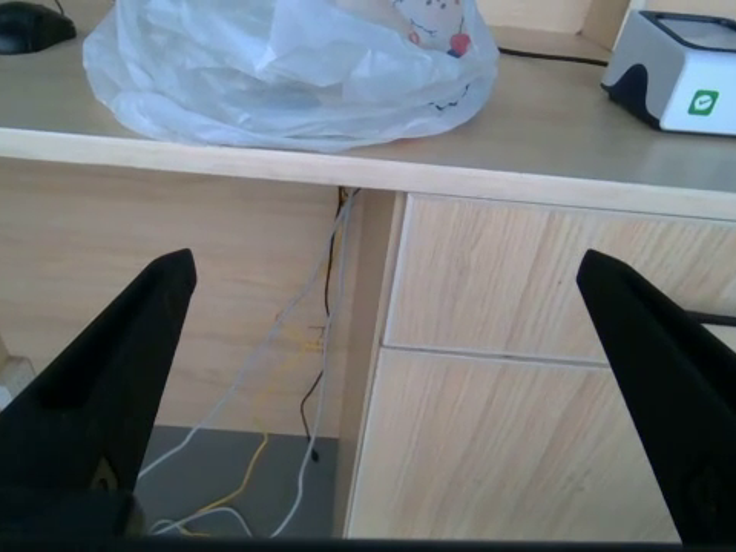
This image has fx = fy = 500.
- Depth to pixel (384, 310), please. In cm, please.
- 37.6 cm, roughly.
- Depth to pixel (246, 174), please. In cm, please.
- 29.9 cm, roughly.
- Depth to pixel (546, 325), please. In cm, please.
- 36.7 cm, roughly.
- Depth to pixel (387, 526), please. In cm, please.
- 53.7 cm, roughly.
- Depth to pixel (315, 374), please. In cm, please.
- 101.4 cm, roughly.
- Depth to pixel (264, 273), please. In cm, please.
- 86.9 cm, roughly.
